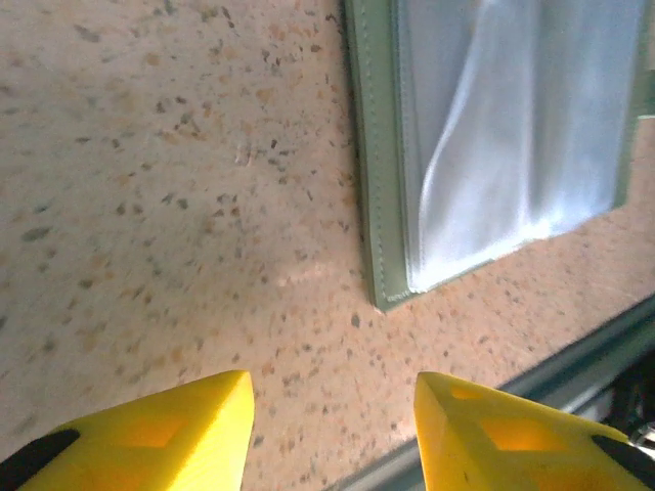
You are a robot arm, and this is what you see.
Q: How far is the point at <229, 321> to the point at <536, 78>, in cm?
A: approx 12.8 centimeters
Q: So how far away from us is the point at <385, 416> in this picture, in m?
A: The depth is 0.151 meters.
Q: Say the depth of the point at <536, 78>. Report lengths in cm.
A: It's roughly 13.5 centimeters from the lens.
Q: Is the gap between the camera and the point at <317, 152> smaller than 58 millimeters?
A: no
